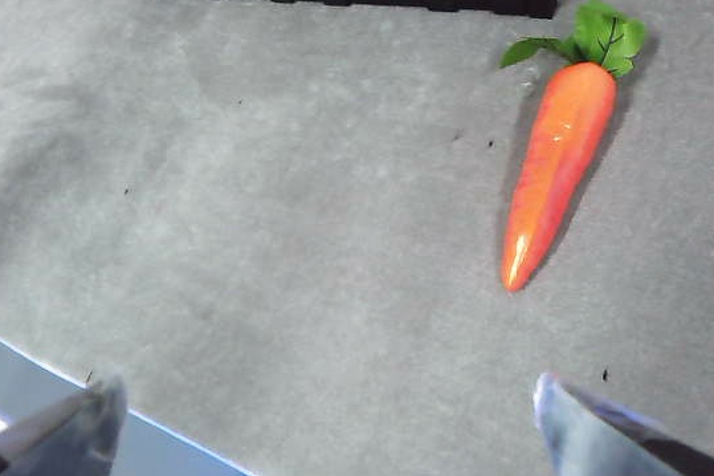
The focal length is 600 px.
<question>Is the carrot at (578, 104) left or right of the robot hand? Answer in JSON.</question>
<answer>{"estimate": "right"}</answer>
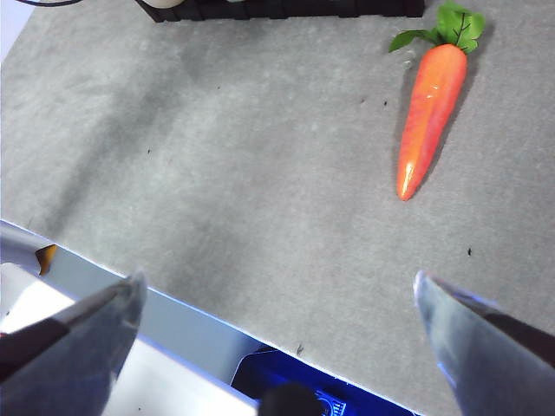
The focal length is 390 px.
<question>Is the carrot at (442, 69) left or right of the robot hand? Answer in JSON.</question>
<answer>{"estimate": "right"}</answer>
